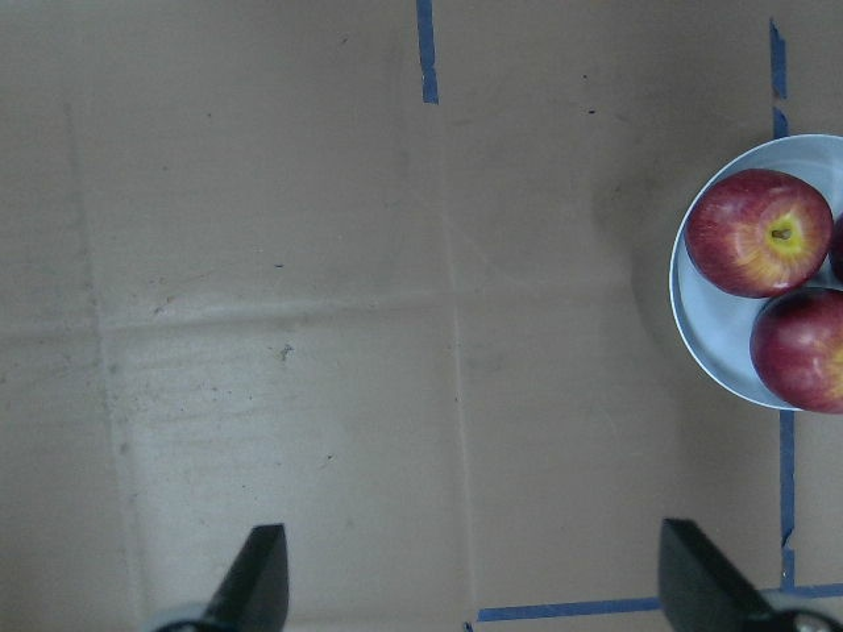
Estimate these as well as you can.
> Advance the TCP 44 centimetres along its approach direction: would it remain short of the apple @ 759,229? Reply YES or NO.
NO
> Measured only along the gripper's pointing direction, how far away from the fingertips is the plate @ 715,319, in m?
0.262 metres
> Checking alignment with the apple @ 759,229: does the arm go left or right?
right
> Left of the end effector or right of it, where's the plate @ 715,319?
right
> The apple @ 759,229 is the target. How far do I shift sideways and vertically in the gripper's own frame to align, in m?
right 0.180 metres, up 0.086 metres
